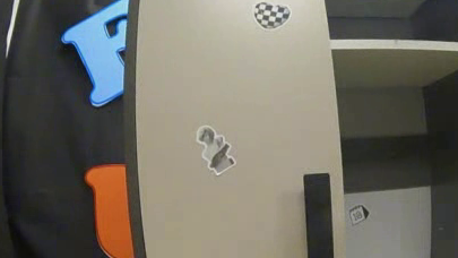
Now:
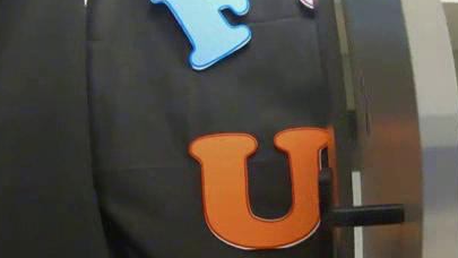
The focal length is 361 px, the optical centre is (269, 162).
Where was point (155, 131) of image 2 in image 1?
[58, 160]
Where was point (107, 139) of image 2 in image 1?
[20, 165]
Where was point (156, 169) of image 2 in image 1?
[58, 193]
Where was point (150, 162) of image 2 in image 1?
[53, 186]
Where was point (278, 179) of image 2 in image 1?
hidden
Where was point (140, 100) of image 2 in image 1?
[47, 131]
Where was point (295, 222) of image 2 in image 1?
hidden
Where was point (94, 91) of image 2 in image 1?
[10, 121]
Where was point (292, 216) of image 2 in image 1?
hidden
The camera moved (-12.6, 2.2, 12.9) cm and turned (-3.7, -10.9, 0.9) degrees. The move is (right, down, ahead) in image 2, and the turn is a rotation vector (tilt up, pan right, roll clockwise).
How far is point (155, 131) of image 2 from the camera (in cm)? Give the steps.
Same point in image 1: (58, 160)
Lens distortion: too large to triangulate
Depth ~ 77.0 cm
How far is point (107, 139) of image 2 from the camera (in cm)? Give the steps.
Same point in image 1: (20, 165)
Lens distortion: too large to triangulate
Depth ~ 78.1 cm
